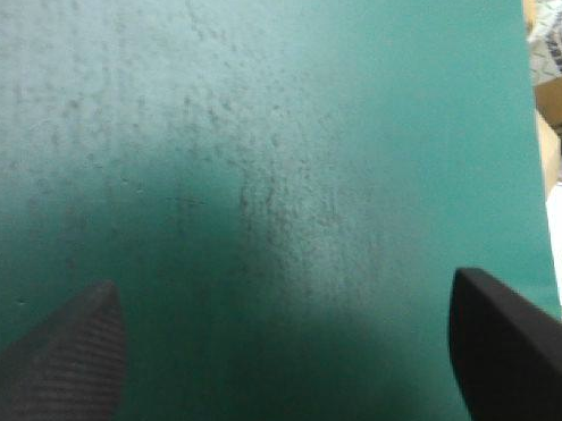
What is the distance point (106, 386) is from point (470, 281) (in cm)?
7.2

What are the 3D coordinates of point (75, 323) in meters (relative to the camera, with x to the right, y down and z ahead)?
(-0.035, 0.019, 0.098)

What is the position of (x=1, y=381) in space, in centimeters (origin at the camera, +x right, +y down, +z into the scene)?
(-3.9, 2.4, 8.1)

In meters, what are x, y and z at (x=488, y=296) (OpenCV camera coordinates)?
(0.037, 0.015, 0.102)

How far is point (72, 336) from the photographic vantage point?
0.096 m

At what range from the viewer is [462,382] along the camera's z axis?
0.116m

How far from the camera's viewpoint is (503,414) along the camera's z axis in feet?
0.324

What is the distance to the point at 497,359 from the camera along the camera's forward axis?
99mm

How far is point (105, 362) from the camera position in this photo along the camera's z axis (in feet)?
0.360

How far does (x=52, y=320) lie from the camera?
99 mm

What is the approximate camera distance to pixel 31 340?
0.092 m

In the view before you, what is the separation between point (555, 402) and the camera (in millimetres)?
81

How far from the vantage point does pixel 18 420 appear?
3.09 inches
